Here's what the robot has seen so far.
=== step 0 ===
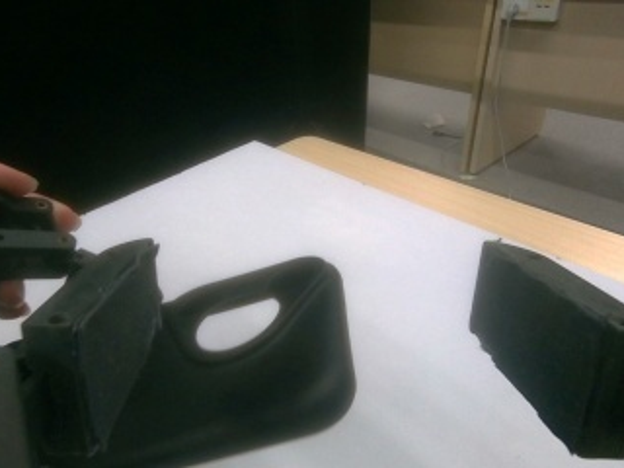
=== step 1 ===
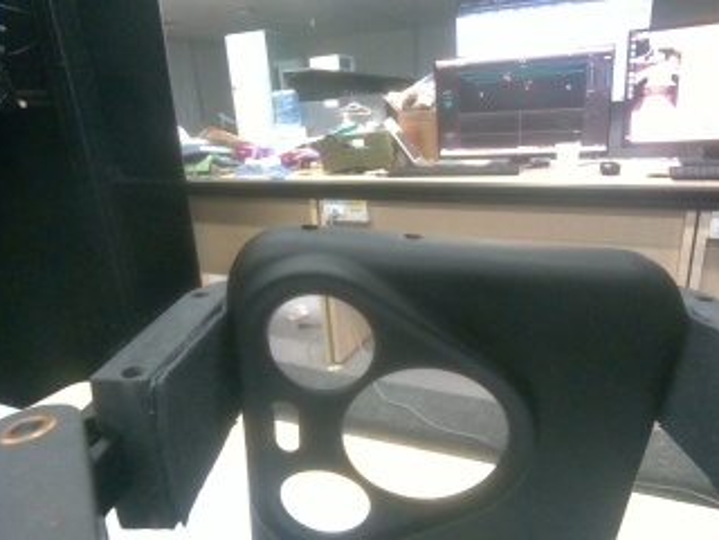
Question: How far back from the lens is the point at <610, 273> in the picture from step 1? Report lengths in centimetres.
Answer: 7.5cm

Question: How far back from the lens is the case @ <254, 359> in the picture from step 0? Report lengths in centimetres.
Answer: 11.9cm

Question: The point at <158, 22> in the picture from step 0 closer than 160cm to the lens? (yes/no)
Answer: yes

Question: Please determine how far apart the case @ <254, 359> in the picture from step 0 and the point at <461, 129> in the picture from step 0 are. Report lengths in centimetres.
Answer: 225.5cm

